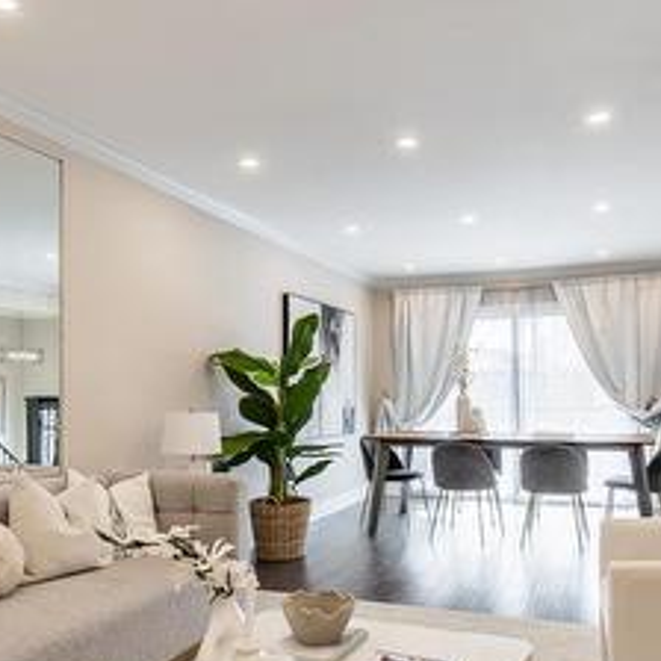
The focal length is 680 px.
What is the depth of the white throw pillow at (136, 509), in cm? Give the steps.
Endpoints: (128, 476), (139, 539)
Actual size: about 30.5 cm
Size in pixels = sqrt((139 - 128)^2 + (539 - 476)^2) = 64 px
Distance from the camera = focal length * actual size / size in pixels = 680 * 30.5 / 64 = 324.1 cm
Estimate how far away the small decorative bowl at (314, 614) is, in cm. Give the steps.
Endpoints: (282, 608), (354, 608)
Actual size: about 21.7 cm
Size in pixels = 354 - 282 = 72 px
Distance from the camera = focal length * actual size / size in pixels = 680 * 21.7 / 72 = 204.9 cm
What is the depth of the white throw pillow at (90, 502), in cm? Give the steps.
Endpoints: (67, 469), (111, 534)
Actual size: about 34.6 cm
Size in pixels = sqrt((111 - 67)^2 + (534 - 469)^2) = 78 px
Distance from the camera = focal length * actual size / size in pixels = 680 * 34.6 / 78 = 301.6 cm
